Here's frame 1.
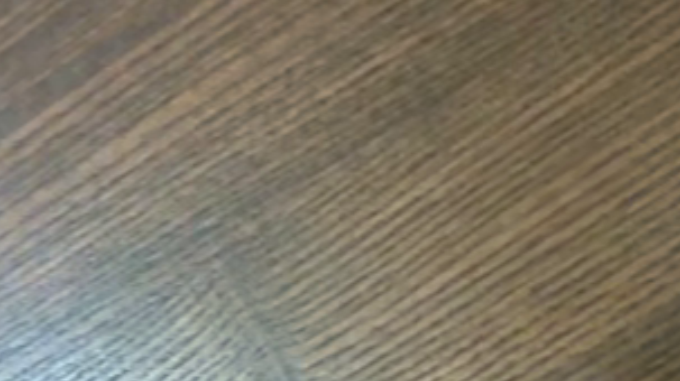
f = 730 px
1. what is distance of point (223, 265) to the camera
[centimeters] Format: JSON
{"estimate_cm": 14.1}
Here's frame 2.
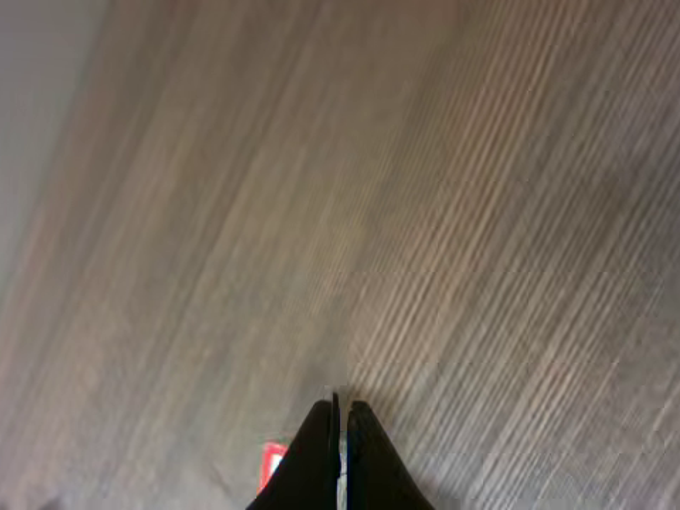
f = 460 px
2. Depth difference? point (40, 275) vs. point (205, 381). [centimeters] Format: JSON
{"estimate_cm": 13.2}
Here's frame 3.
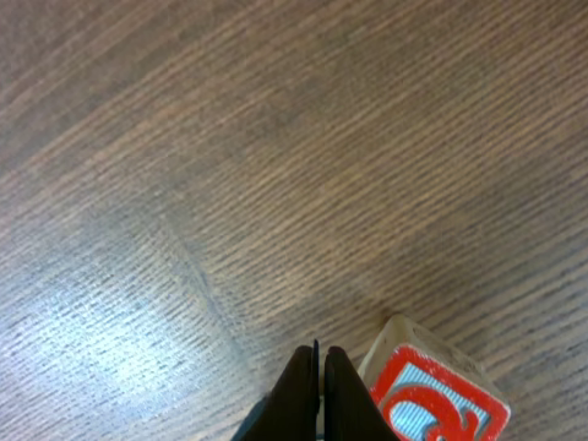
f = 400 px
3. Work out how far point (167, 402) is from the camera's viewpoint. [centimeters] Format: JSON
{"estimate_cm": 13.6}
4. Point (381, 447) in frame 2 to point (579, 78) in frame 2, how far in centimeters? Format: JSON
{"estimate_cm": 15.4}
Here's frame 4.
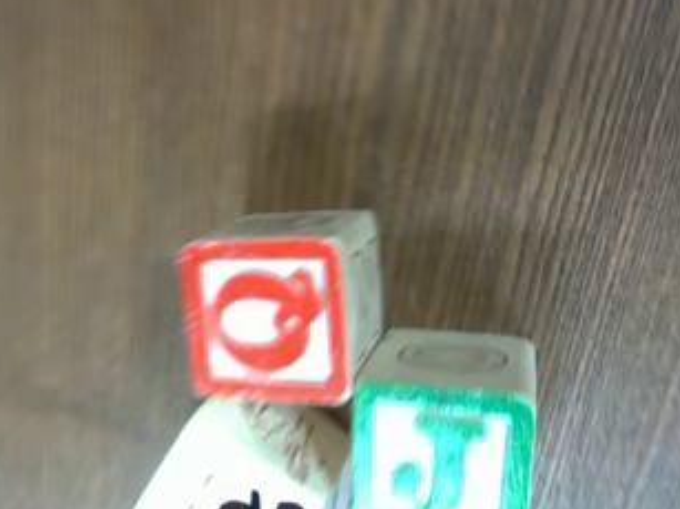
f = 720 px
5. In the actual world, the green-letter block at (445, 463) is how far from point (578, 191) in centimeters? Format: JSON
{"estimate_cm": 5.6}
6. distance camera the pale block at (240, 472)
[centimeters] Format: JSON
{"estimate_cm": 13.5}
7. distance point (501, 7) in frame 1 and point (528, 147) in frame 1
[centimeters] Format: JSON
{"estimate_cm": 2.5}
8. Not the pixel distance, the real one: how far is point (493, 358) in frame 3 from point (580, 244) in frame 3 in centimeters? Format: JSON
{"estimate_cm": 4.2}
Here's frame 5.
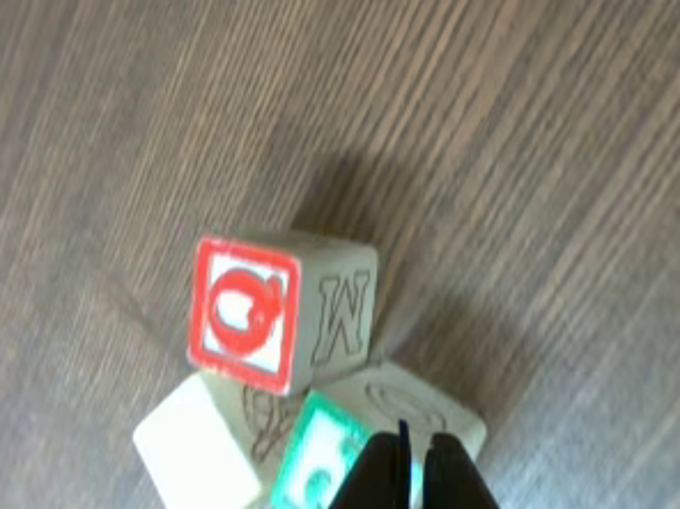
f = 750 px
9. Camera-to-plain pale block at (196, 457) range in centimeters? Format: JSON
{"estimate_cm": 17.8}
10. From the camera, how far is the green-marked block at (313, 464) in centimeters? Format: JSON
{"estimate_cm": 15.5}
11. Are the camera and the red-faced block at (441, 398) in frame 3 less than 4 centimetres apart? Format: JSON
{"estimate": false}
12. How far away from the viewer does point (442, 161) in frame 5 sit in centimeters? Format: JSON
{"estimate_cm": 16.8}
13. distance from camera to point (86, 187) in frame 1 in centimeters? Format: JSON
{"estimate_cm": 15.2}
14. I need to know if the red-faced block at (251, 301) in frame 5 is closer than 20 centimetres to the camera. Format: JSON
{"estimate": true}
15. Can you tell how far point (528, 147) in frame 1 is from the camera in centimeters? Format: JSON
{"estimate_cm": 12.3}
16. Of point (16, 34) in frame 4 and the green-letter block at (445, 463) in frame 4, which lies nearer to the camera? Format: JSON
{"estimate": "green-letter block at (445, 463) in frame 4"}
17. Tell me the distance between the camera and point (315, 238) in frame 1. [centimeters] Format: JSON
{"estimate_cm": 13.5}
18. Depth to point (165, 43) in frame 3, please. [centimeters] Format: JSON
{"estimate_cm": 13.6}
